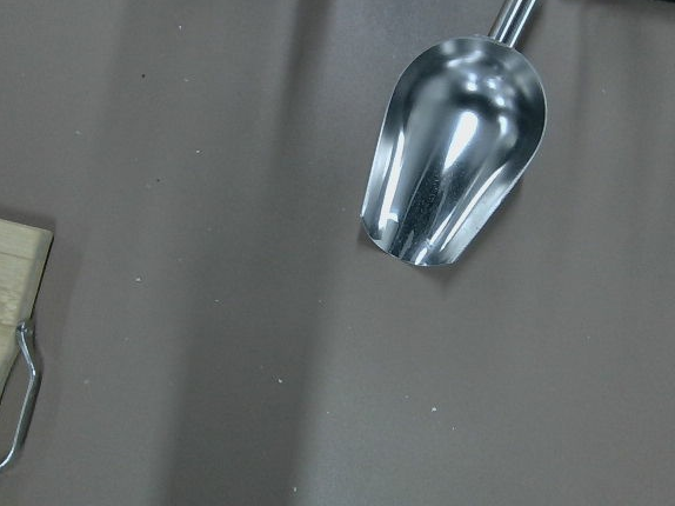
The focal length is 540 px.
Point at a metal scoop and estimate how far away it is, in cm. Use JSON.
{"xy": [463, 124], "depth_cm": 35.2}
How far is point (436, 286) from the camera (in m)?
0.37
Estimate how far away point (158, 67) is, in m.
0.39
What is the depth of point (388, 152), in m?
0.35
